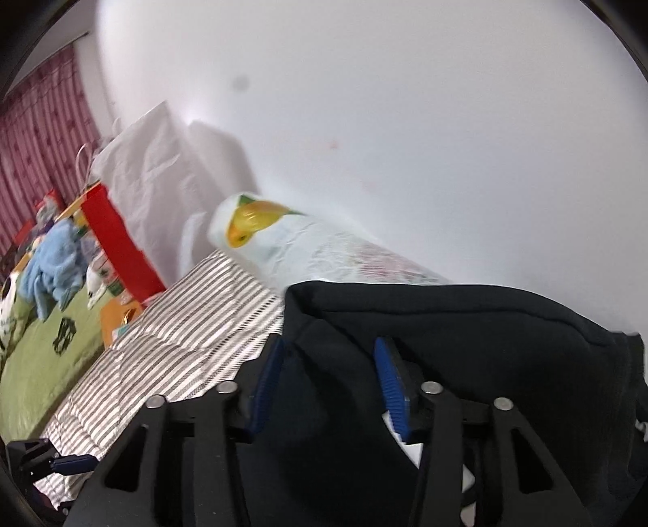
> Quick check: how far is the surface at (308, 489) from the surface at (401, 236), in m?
~0.145 meters
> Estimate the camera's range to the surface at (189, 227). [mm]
Approximately 242 millimeters.
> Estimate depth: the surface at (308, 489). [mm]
Roughly 88 millimeters from the viewpoint.
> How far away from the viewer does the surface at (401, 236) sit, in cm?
Roughly 14.2 centimeters from the viewpoint.
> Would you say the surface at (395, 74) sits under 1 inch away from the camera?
No
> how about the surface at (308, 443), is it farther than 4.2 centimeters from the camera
Yes
